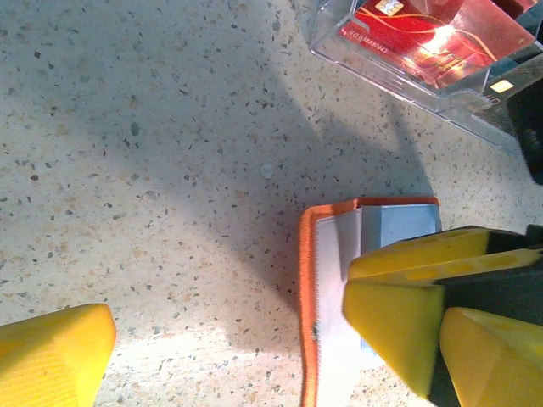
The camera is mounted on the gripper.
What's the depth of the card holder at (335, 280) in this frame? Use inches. 7 in.
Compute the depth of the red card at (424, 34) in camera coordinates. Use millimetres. Roughly 168 mm from the viewpoint.
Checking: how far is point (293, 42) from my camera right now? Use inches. Around 7 in.
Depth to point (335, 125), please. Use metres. Around 0.18 m.
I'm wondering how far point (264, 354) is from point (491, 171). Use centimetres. Estimated: 21 cm.
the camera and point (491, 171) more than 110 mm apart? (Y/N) Y
